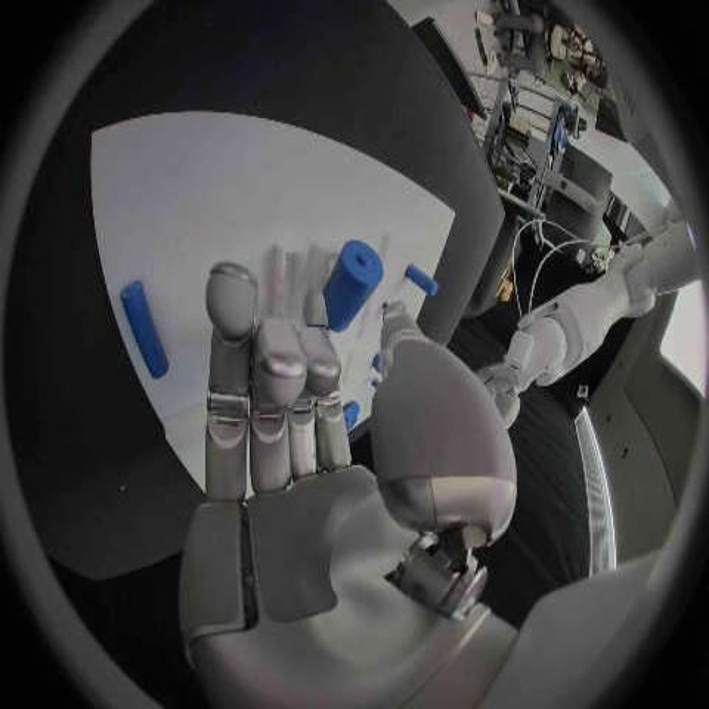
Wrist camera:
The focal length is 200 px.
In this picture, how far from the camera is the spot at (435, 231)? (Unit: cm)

Its depth is about 23.9 cm.

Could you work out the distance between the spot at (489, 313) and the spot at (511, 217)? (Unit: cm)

Straight line: 184.1 cm.

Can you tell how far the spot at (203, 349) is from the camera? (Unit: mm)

Roughly 124 mm.

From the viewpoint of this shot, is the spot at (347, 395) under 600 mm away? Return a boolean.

True

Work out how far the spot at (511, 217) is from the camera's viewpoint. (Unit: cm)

Maybe 89.7 cm.

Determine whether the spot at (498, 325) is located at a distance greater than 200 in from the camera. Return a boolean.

False

